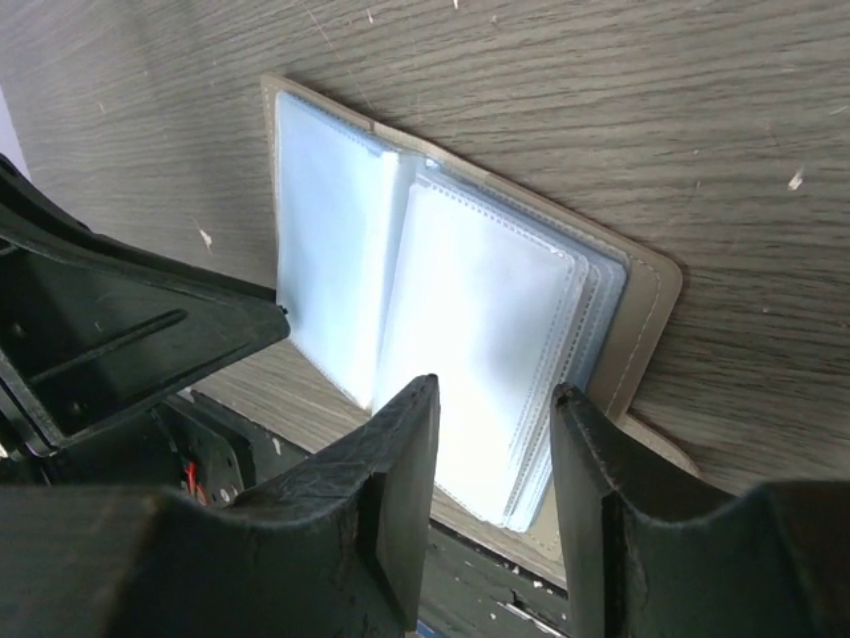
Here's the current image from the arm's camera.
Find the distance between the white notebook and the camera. About 17.5 centimeters from the camera.
